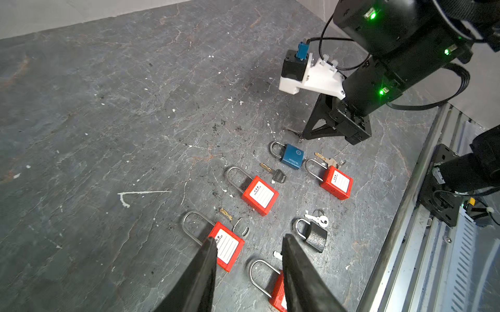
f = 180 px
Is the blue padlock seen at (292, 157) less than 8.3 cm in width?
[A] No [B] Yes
B
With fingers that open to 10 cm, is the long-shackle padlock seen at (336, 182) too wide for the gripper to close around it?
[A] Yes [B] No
B
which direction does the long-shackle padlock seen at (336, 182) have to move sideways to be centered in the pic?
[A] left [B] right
A
